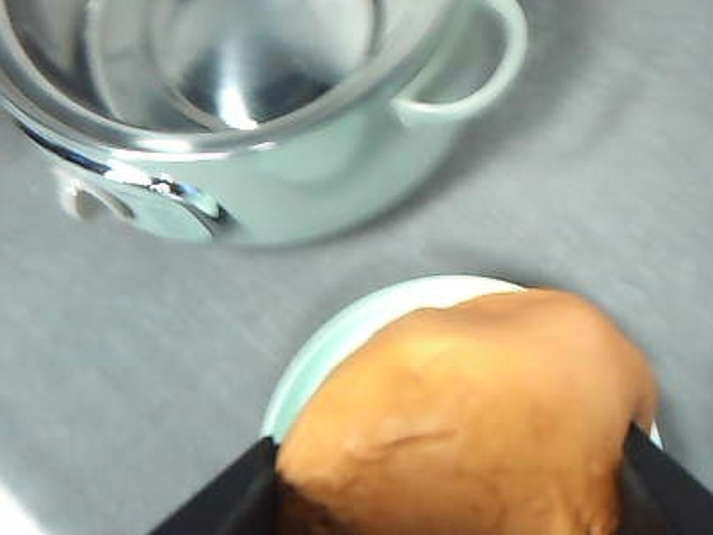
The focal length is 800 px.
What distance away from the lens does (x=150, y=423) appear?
0.451 meters

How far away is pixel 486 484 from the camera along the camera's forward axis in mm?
98

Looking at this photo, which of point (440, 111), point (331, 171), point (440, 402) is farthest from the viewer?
point (331, 171)

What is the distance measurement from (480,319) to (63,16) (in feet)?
1.285

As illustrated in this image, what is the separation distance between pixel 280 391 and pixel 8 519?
6.46 inches

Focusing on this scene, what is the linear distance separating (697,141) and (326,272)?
0.736 ft

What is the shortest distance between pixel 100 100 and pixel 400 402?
1.275ft

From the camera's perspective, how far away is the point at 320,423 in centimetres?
10.8

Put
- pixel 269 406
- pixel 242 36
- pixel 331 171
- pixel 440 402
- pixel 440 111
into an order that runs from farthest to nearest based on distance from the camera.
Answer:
1. pixel 242 36
2. pixel 269 406
3. pixel 331 171
4. pixel 440 111
5. pixel 440 402

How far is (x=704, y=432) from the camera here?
401 mm

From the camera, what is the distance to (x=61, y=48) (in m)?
0.430

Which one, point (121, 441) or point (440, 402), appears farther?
point (121, 441)

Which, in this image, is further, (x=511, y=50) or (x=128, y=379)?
(x=128, y=379)

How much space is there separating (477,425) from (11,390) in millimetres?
423

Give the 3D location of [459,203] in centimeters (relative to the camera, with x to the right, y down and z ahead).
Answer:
(5.9, -3.7, 45.5)

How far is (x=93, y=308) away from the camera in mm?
475

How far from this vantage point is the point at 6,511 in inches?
17.73

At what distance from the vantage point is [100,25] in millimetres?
464

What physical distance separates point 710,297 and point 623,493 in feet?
1.153

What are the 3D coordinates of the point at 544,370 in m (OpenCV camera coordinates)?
(0.026, 0.014, 0.107)

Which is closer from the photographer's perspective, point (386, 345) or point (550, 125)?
point (386, 345)

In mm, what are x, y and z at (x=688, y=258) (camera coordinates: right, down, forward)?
(182, -5, 425)

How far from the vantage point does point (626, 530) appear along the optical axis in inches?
3.86
